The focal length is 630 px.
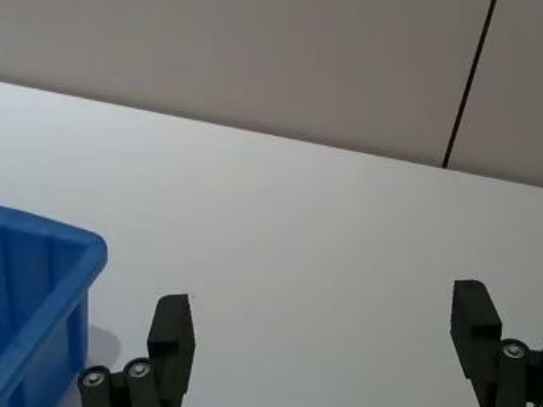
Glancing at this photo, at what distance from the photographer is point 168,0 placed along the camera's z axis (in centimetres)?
51.9

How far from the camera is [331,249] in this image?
44.1 centimetres

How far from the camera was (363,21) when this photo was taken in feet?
1.643

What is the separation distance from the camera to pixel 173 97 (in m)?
0.570

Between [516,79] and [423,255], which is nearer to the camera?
[423,255]

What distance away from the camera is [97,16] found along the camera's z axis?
0.539m

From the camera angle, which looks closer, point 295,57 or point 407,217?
point 407,217

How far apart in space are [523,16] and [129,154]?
13.19 inches

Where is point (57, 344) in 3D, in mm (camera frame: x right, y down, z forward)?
(-96, 63, 291)

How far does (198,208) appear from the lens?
462mm

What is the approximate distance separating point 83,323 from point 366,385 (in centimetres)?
15.3

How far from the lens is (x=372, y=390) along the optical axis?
0.345m

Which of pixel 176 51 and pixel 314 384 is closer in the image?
pixel 314 384

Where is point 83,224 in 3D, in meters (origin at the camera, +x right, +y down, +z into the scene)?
(-0.127, 0.013, 0.432)

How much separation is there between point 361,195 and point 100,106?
0.812 feet

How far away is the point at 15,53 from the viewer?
1.873 feet

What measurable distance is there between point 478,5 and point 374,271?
0.231 metres

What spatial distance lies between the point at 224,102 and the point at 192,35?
66 millimetres

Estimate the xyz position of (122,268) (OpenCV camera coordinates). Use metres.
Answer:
(-0.093, 0.040, 0.401)

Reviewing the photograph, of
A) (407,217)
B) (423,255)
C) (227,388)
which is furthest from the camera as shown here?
(407,217)

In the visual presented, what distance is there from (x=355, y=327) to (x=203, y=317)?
0.091 m

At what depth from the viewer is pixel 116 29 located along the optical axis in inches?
21.35

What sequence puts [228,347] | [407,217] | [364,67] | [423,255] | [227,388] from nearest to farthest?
[227,388] < [228,347] < [423,255] < [407,217] < [364,67]
